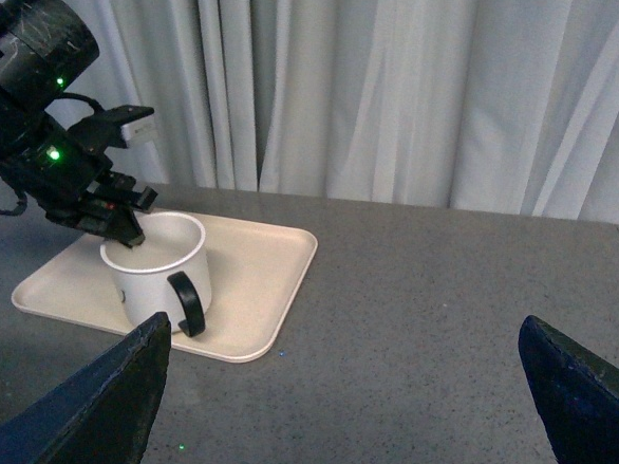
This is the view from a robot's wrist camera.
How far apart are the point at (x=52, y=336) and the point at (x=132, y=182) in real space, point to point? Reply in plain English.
approx 17.6 cm
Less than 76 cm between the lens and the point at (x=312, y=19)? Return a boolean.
True
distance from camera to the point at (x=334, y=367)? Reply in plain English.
I'd say 38.3 cm.
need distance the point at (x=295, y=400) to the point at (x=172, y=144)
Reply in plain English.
Close to 49.0 cm.
